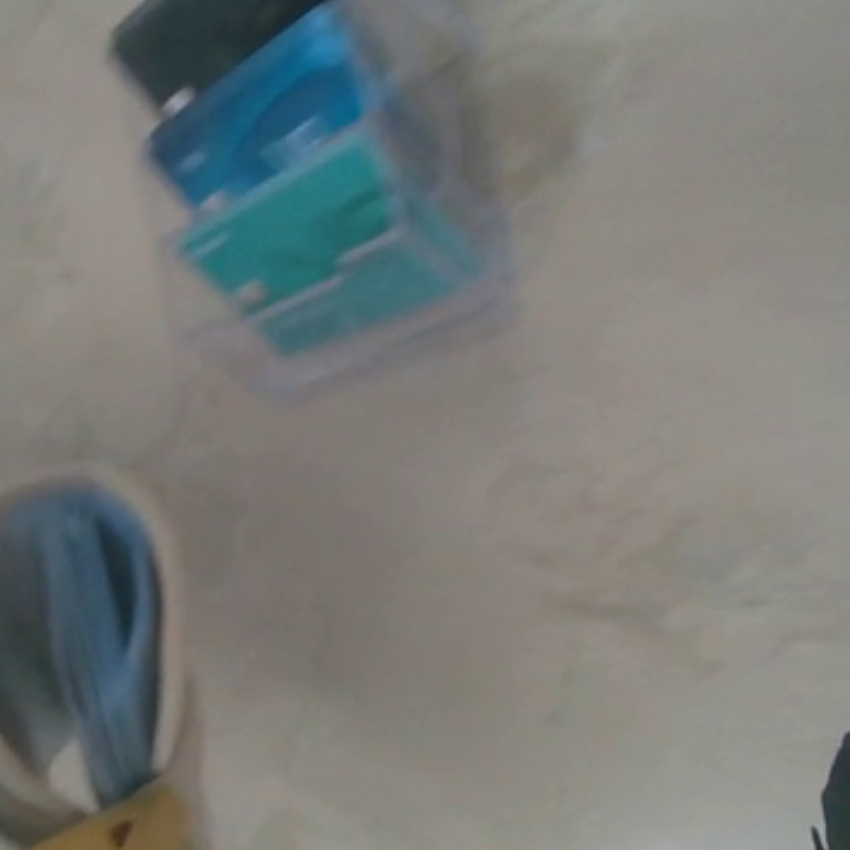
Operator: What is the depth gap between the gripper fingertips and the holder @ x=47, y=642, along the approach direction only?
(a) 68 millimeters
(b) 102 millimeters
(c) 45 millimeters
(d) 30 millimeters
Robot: (b)
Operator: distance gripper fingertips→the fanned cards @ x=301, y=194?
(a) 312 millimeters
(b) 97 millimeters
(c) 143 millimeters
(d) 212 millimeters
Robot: (d)
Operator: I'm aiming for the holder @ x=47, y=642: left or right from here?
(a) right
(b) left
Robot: (b)
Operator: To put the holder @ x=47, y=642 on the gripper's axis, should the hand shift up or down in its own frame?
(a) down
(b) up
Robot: (a)
